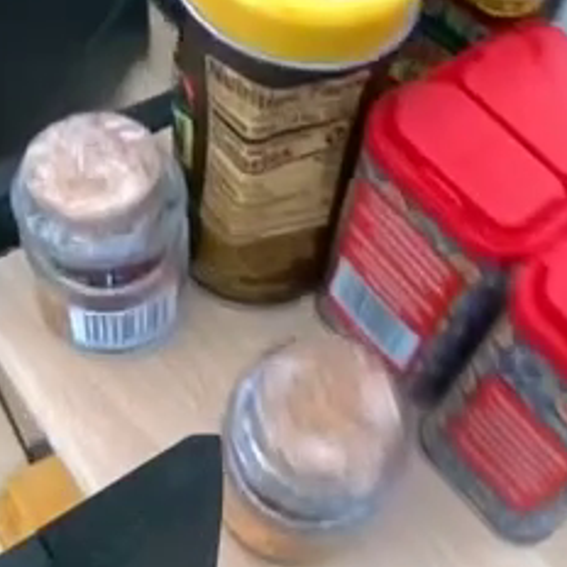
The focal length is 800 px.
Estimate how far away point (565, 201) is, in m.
0.169
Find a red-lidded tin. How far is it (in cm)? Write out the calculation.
Pixel: (512, 145)
Edge pixels: (378, 102), (534, 254)
Span in the image = √((534 - 378)² + (254 - 102)²) = 218 px
Actual span ≈ 4.7 cm
Depth = focal length × actual span / span in the image = 800 × 4.7 / 218 = 17.2 cm
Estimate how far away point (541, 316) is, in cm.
15.4
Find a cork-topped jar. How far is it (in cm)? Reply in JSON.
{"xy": [98, 194], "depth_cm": 17.3}
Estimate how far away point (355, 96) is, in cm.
17.1
